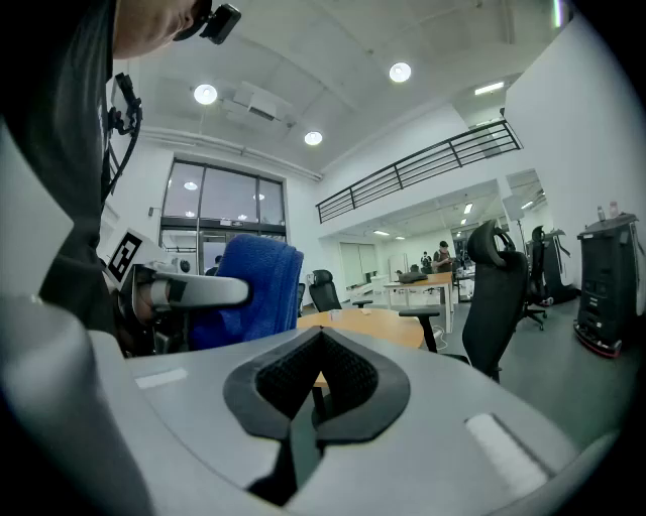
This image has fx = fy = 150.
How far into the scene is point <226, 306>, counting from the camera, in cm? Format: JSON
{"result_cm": 11.1}
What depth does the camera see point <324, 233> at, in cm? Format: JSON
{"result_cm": 542.3}
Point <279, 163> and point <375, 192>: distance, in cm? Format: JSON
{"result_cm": 327.9}
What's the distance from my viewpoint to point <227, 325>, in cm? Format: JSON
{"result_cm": 10.7}
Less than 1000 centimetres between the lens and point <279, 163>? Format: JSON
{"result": true}
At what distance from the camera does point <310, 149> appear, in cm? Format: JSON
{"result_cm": 454.3}
